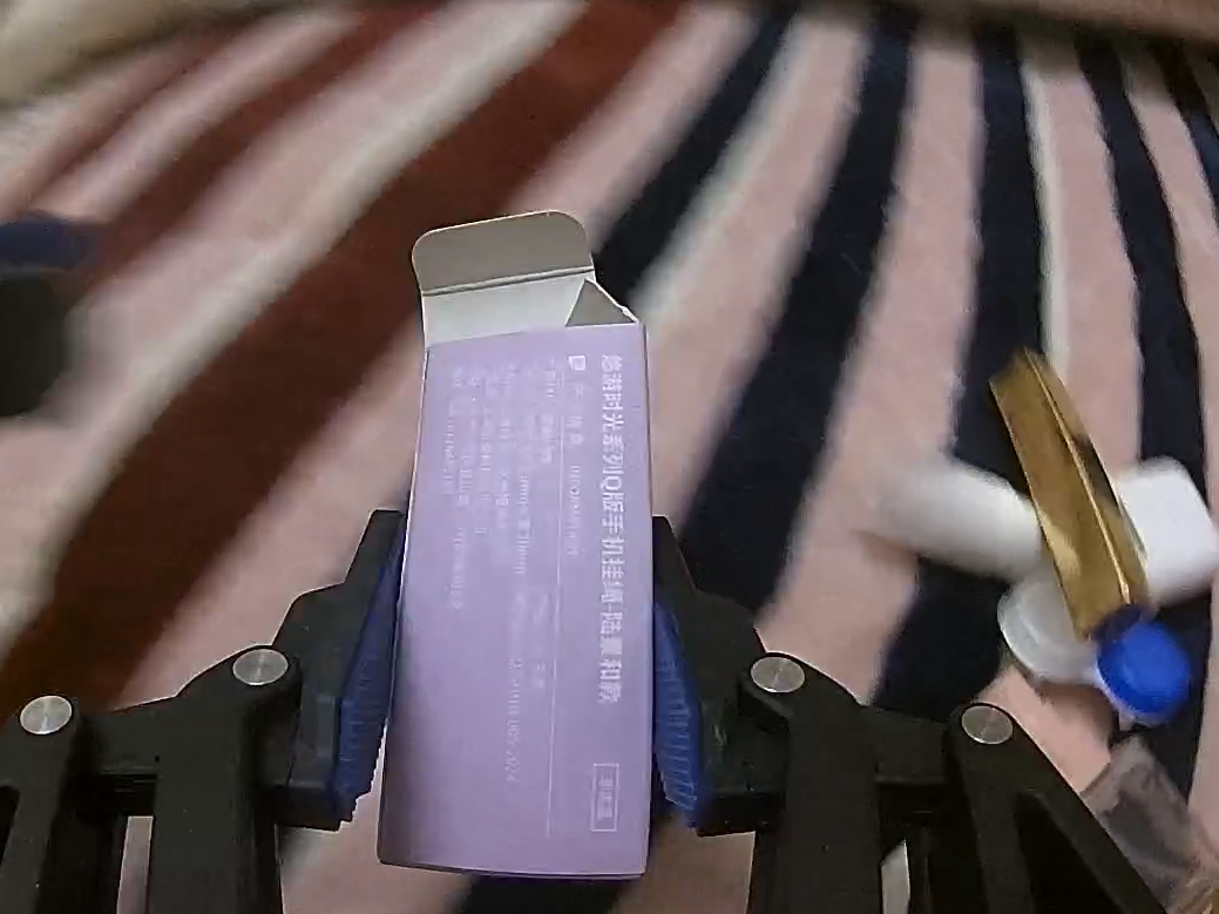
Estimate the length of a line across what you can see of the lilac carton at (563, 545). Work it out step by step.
Real span ≈ 3.9 cm
Endpoints: (406, 539), (650, 549)
Span in pixels = sqrt((650 - 406)^2 + (549 - 539)^2) = 244 px
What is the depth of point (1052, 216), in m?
0.231
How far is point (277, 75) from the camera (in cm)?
40.6
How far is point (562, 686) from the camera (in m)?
0.096
